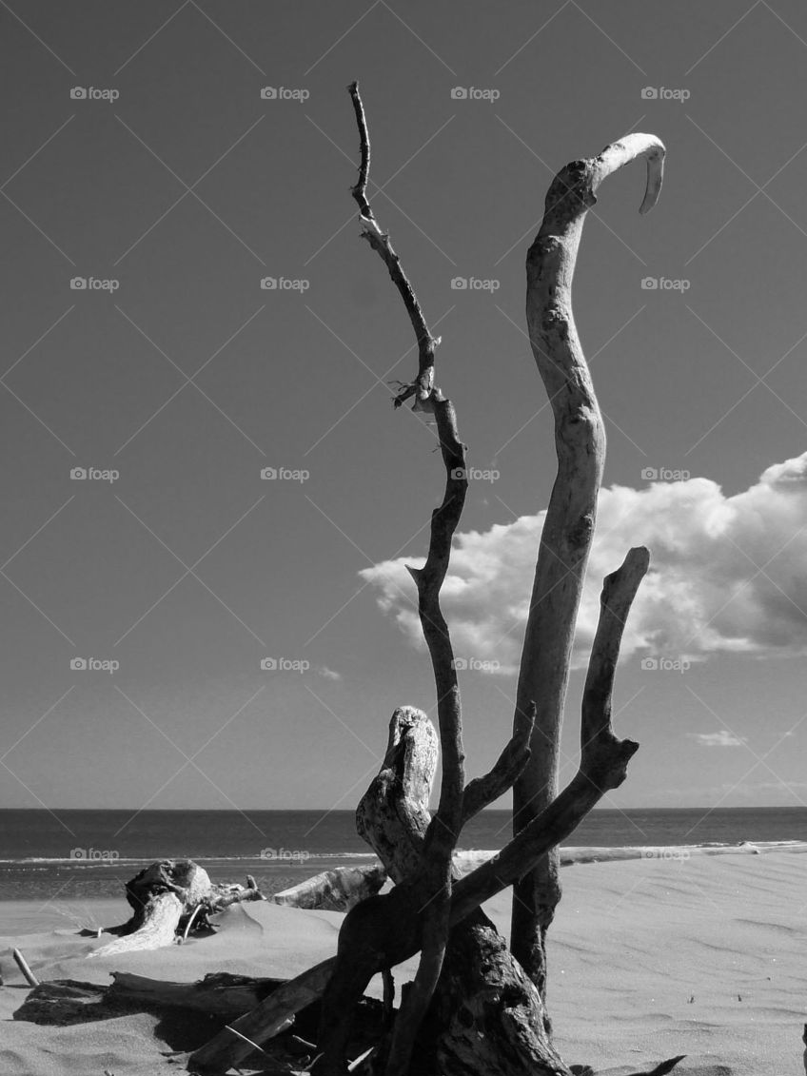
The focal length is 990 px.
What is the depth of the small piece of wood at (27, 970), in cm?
650.4
